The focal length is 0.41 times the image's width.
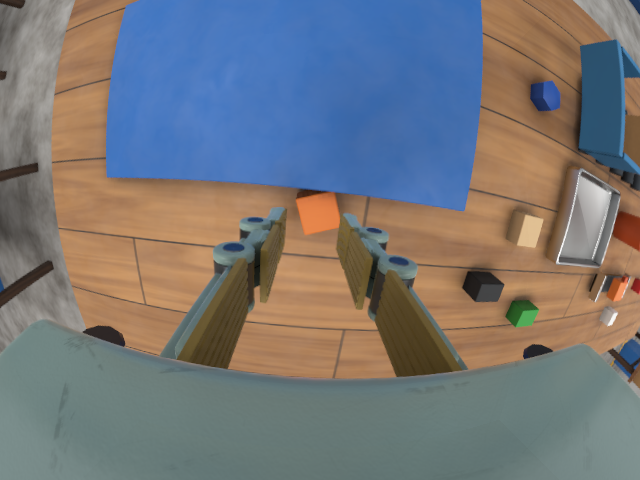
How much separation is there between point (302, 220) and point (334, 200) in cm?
4.1

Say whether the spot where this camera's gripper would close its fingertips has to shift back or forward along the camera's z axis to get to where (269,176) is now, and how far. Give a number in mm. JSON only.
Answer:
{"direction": "forward", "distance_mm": 64}

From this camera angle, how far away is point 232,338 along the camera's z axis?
0.097 m

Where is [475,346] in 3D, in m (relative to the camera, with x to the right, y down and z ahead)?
(0.308, 0.211, 0.434)

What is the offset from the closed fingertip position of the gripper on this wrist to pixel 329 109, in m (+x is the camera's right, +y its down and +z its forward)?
(0.015, -0.126, 0.036)

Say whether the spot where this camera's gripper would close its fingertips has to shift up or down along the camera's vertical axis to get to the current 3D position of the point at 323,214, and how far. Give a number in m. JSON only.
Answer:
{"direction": "up", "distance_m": 0.027}

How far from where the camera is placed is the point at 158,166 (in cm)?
27.0

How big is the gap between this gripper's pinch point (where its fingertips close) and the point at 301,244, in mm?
147

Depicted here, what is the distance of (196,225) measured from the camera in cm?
33.0

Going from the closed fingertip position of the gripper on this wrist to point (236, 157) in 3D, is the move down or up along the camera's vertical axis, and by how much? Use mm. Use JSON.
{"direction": "up", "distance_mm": 86}

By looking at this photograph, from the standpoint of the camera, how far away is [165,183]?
0.308m

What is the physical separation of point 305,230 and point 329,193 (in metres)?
0.049

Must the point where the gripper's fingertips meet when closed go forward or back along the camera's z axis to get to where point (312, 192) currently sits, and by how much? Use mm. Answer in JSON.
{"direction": "forward", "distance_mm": 95}

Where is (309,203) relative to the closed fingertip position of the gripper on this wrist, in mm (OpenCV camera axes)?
(-6, -38, 84)

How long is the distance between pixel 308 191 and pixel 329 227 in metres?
0.051

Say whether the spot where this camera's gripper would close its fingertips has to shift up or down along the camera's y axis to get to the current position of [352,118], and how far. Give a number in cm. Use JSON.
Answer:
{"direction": "up", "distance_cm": 11.7}

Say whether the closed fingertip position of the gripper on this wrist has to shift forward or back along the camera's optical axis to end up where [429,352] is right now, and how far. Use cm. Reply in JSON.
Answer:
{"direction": "back", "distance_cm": 12.5}

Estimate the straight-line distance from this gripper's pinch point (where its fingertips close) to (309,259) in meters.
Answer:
0.156

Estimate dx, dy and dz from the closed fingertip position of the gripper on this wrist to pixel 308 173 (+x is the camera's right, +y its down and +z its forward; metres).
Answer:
(-0.006, -0.066, 0.059)

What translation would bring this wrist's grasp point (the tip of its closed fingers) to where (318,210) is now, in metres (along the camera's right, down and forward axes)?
(0.004, -0.031, 0.087)
